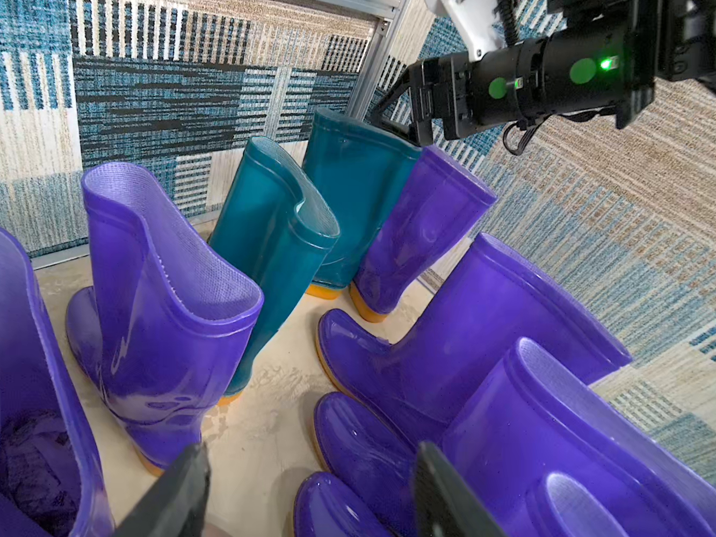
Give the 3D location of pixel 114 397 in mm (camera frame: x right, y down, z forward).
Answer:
(-222, 109, 305)

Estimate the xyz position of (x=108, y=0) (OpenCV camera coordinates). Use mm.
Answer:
(-282, -284, 366)

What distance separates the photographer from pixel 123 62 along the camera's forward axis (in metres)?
0.415

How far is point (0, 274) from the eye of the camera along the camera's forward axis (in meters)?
0.181

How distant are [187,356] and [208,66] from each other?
18.16 inches

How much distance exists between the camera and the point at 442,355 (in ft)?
1.459

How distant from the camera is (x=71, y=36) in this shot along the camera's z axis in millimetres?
361

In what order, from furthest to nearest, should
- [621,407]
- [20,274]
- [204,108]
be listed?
[621,407]
[204,108]
[20,274]

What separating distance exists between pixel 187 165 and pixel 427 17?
1.695 feet

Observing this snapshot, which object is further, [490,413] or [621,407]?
[621,407]

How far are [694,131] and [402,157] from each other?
39.3 centimetres

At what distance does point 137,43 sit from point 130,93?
0.060 meters

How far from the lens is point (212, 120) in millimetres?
566

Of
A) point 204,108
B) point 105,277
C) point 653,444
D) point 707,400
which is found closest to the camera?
point 105,277

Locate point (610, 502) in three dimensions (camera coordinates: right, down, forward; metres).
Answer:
(0.170, 0.149, 0.275)

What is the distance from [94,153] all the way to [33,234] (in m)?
0.139

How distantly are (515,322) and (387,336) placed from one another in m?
0.257

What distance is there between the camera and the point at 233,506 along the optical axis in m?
0.369

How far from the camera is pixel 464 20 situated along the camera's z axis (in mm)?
321

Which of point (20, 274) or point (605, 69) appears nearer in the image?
point (20, 274)

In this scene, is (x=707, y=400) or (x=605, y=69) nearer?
(x=605, y=69)

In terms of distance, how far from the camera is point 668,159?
0.570 metres

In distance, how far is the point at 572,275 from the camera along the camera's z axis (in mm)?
693
